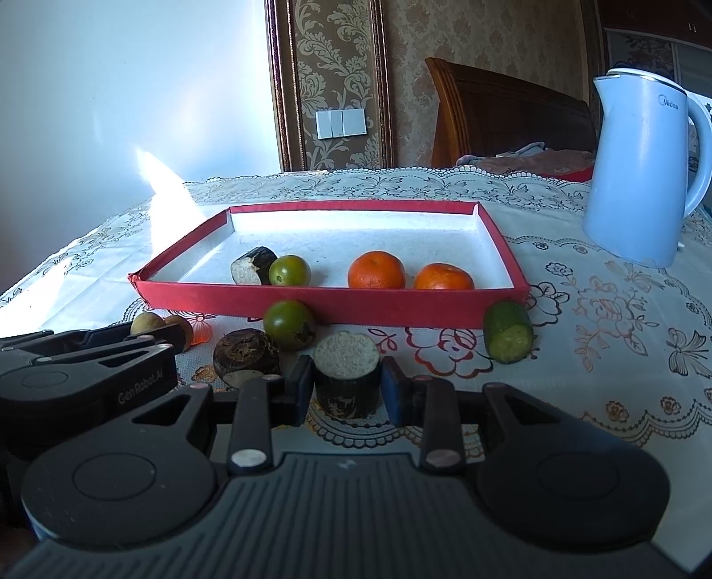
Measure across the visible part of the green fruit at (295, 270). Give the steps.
Actual size ≈ 3.3 cm
Edges: (269, 270), (310, 270)
Size in pixels = 310 − 269 = 41 px
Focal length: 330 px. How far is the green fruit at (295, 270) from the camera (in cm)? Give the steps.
Distance from the camera = focal length × actual size / size in pixels = 330 × 3.3 / 41 = 26.6 cm
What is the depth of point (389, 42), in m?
0.97
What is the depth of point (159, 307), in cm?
26.4
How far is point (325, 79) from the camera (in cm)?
88.2
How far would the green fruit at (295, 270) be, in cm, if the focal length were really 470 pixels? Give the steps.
Distance from the camera = focal length × actual size / size in pixels = 470 × 3.3 / 41 = 37.8 cm
